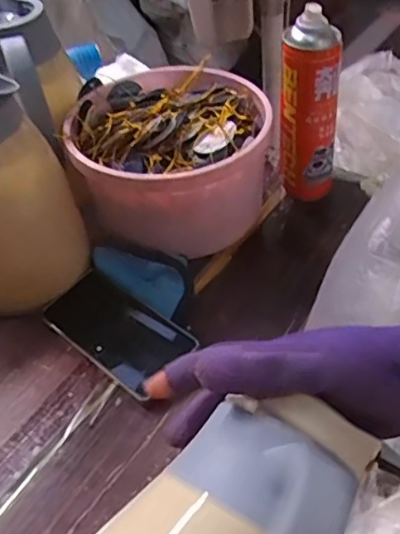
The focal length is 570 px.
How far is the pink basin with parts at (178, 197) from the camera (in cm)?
66.7
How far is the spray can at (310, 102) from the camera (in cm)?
66.9
